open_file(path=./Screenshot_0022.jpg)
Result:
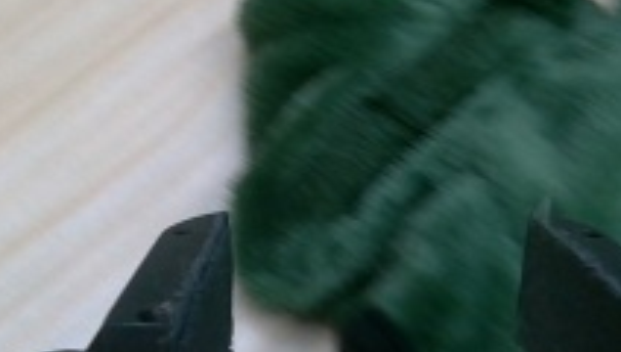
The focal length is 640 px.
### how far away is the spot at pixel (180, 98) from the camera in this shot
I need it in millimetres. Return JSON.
{"answer_mm": 207}

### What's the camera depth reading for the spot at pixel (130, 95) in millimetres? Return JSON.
{"answer_mm": 207}

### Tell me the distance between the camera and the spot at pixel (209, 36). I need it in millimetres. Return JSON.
{"answer_mm": 221}

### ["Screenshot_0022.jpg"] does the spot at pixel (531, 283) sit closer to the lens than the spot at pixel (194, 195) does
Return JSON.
{"answer": true}

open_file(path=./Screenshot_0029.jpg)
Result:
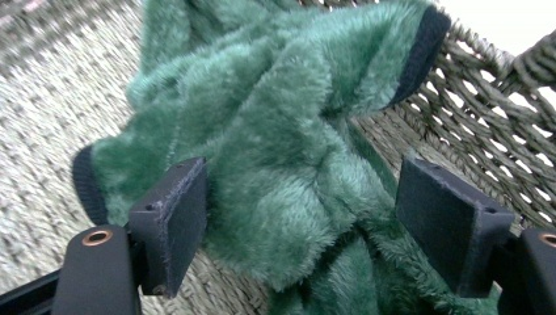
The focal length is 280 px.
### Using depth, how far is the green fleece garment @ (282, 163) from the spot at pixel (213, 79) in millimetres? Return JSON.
{"answer_mm": 44}

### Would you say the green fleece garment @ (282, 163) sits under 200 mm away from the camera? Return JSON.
{"answer": true}

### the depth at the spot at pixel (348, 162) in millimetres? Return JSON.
{"answer_mm": 104}

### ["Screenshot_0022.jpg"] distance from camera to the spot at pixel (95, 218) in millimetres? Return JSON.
{"answer_mm": 184}

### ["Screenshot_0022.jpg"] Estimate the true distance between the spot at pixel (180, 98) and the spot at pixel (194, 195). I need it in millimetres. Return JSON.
{"answer_mm": 36}

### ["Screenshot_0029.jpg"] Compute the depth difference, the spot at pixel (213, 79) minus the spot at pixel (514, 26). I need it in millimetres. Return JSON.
{"answer_mm": -80}

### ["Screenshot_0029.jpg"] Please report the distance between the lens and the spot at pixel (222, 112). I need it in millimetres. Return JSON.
{"answer_mm": 112}

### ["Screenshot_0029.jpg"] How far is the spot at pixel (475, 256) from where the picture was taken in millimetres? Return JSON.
{"answer_mm": 65}

